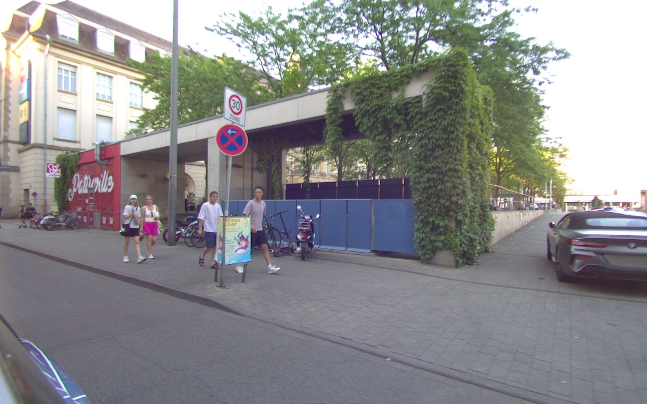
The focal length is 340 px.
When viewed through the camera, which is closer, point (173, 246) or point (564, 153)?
point (173, 246)

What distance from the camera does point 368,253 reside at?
9.42 metres

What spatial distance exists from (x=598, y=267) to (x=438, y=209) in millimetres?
3187

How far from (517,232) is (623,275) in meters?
11.0

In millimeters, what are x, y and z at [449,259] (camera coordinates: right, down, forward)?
(3122, 1365, 8047)

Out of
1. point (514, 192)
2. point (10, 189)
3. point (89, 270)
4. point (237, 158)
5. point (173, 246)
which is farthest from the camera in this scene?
point (10, 189)

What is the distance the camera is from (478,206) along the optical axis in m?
8.92

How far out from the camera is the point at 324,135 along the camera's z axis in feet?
39.6

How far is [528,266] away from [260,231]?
633cm

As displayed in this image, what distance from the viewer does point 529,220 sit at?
2120cm

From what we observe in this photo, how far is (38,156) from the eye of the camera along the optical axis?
3238cm

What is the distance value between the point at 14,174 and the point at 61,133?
23.1ft

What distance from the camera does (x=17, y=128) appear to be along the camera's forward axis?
3547cm

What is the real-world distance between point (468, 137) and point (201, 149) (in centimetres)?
1468

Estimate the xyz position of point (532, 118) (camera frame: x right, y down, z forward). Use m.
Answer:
(9.00, -3.38, 14.14)

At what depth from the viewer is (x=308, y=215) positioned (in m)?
9.76

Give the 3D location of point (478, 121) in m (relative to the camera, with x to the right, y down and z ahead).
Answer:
(4.28, -2.06, 9.01)

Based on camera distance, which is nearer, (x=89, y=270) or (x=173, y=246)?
(x=89, y=270)

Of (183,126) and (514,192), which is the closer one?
(183,126)

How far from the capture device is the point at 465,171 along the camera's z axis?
25.9 ft

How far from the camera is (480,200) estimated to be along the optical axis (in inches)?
350

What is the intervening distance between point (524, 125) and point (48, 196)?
1575 inches

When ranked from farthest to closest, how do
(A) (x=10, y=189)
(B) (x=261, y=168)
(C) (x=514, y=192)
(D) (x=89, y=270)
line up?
1. (A) (x=10, y=189)
2. (C) (x=514, y=192)
3. (B) (x=261, y=168)
4. (D) (x=89, y=270)
